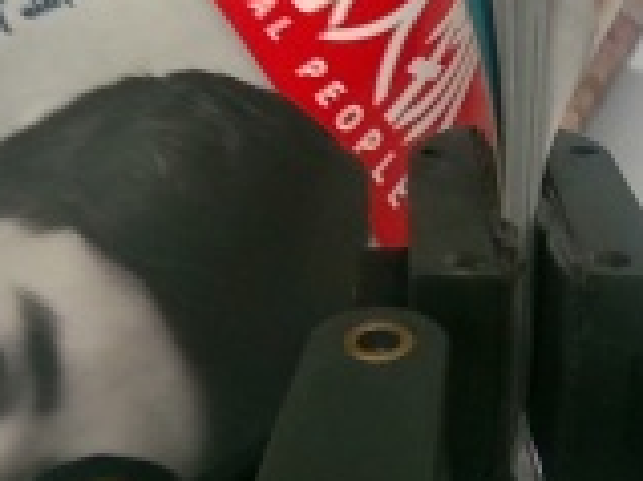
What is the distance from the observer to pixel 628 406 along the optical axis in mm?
77

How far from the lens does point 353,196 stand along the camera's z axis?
17.9 cm

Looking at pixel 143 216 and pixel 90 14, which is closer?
pixel 143 216

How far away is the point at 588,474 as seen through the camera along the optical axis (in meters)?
0.080

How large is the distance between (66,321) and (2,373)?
14mm

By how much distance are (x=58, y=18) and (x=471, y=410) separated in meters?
0.164

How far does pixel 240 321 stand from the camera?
167 mm

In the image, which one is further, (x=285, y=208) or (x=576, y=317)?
(x=285, y=208)

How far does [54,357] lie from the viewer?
0.169m

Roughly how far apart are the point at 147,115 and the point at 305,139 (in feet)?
0.116

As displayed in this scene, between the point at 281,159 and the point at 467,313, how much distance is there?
4.35 inches

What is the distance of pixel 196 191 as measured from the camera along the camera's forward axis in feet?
0.598

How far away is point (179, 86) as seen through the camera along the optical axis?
0.198 metres

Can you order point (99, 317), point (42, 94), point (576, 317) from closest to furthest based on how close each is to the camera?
point (576, 317) < point (99, 317) < point (42, 94)

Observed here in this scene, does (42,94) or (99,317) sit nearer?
(99,317)

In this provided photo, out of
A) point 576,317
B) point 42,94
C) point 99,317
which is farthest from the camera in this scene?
point 42,94

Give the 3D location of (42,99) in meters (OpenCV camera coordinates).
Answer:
(-0.062, -0.032, 0.201)

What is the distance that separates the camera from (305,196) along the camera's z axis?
0.179 meters

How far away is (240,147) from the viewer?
188 mm

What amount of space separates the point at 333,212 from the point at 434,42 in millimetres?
48

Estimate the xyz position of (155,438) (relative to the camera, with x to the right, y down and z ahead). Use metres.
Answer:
(-0.027, 0.032, 0.153)

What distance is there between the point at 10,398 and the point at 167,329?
0.029 metres

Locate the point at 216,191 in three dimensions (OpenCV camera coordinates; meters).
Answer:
(-0.021, -0.010, 0.181)
